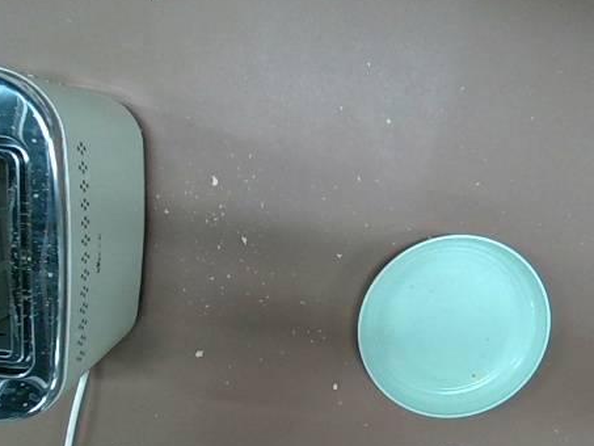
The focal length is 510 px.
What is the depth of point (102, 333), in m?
0.431
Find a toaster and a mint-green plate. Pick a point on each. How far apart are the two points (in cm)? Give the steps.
Toaster: pixel (30, 162), depth ≈ 32.1 cm
Mint-green plate: pixel (456, 315), depth ≈ 53.4 cm
Offset in the image plane ≈ 34.6 cm
Depth offset = 53.4 - 32.1 = 21.3 cm
Straight-line distance = √(offset in the image plane² + depth offset²) = √(34.6² + 21.3²) = 40.6 cm
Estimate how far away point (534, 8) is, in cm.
47.3
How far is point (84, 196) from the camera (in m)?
0.361
